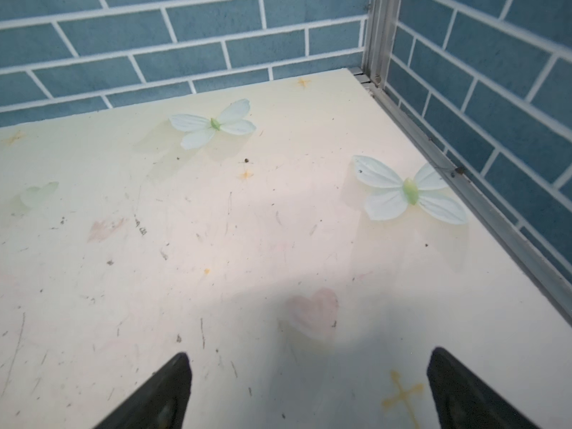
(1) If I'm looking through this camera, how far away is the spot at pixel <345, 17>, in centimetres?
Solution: 37.3 centimetres
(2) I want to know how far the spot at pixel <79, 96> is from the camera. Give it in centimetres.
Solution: 38.5 centimetres
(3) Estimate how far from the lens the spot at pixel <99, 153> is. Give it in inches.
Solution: 11.9 inches
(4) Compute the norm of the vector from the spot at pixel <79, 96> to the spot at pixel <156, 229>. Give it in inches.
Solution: 11.8 inches
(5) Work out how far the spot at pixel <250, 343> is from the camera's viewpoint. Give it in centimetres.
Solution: 15.4 centimetres
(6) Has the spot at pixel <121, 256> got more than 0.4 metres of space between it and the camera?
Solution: Nope
